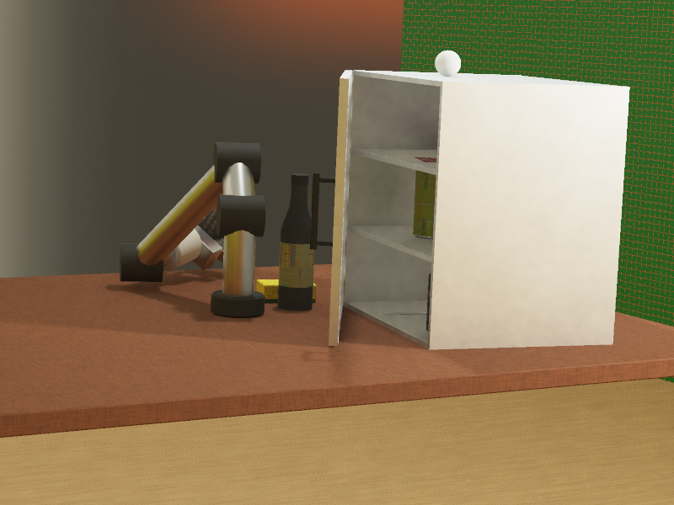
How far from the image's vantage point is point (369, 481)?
5258 mm

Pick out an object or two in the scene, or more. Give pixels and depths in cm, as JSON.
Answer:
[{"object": "ball", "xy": [447, 63], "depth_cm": 277.9}]

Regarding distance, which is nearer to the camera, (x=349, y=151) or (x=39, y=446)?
(x=349, y=151)

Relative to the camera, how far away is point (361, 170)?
2943mm

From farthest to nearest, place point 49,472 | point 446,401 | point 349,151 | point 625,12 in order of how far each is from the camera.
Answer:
point 625,12, point 446,401, point 49,472, point 349,151

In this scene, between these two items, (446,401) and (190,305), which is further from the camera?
(446,401)

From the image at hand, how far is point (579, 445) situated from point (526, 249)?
328.6cm

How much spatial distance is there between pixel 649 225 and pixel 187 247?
13.719ft

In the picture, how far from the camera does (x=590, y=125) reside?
2.649 meters

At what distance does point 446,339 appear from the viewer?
2618mm

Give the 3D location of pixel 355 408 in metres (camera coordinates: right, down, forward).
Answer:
(0.066, 0.572, 6.227)

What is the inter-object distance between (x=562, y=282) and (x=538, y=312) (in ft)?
0.200

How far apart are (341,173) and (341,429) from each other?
3.424 m

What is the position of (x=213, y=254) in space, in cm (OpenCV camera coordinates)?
(-23.0, 0.4, 316.3)

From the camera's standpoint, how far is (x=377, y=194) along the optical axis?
2.959 meters

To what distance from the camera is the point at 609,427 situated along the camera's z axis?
610.5 cm

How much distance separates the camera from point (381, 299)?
299.0cm

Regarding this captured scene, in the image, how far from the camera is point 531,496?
203.35 inches
